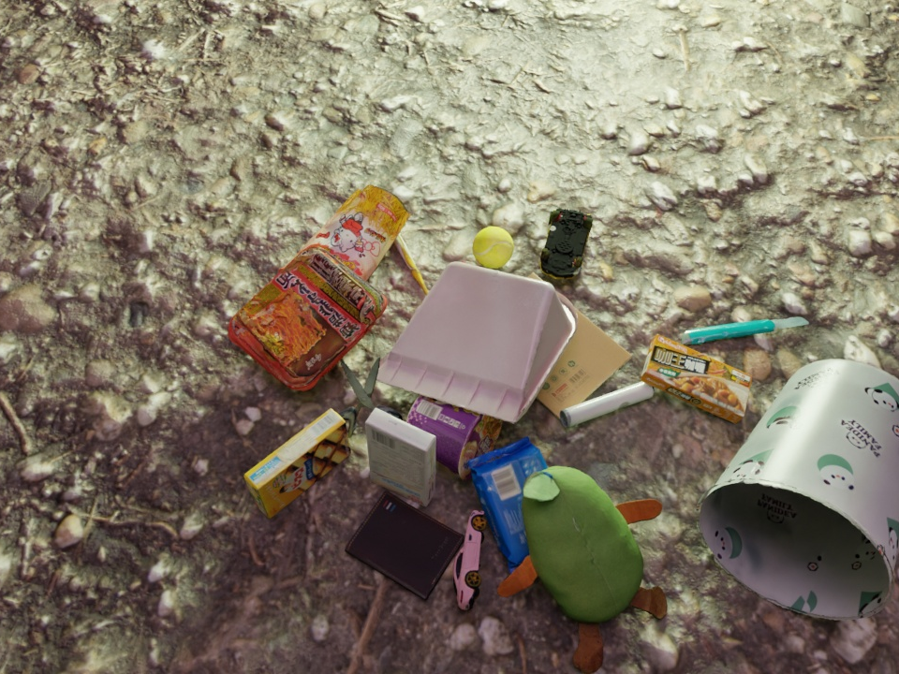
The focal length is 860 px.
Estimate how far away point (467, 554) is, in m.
1.038
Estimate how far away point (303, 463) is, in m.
1.085
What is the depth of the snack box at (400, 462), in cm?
107.4
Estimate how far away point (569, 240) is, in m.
1.352
